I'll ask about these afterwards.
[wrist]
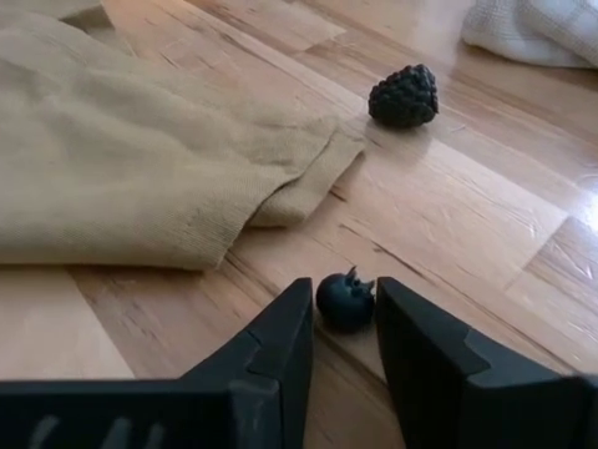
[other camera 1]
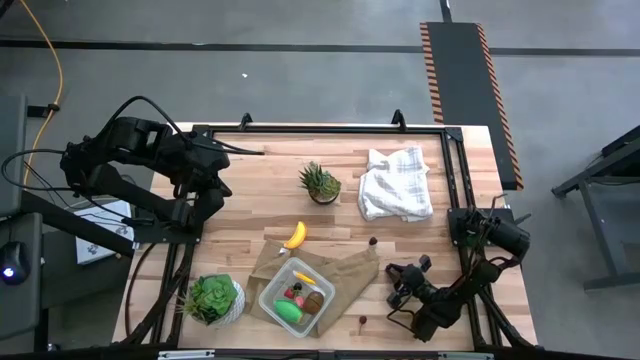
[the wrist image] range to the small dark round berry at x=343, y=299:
10.3 cm
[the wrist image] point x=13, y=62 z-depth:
18.1 cm
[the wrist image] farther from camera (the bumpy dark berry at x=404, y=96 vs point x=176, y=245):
the bumpy dark berry at x=404, y=96
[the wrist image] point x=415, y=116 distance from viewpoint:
15.4 cm
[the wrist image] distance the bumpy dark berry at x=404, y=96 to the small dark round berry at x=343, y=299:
8.8 cm
